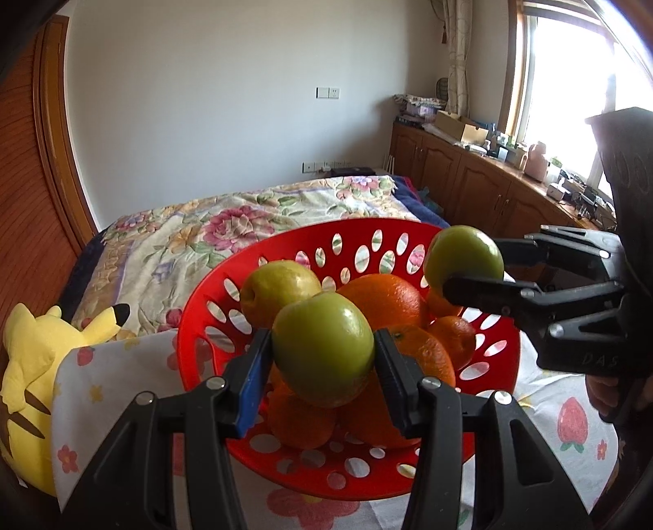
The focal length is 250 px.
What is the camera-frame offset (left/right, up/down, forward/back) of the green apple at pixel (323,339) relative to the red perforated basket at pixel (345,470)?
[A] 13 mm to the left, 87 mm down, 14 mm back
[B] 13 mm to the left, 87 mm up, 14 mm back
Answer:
B
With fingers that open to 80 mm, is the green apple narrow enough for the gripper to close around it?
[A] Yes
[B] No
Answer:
A
